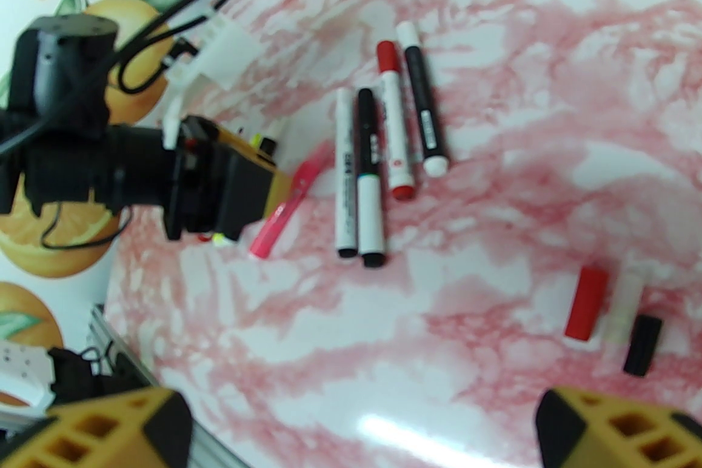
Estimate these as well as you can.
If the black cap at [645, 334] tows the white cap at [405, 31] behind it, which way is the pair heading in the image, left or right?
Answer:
Right
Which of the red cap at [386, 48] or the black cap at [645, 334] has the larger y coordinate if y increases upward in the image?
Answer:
The red cap
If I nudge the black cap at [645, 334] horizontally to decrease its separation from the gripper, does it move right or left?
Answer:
Left
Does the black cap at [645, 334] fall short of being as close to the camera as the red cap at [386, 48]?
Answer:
No
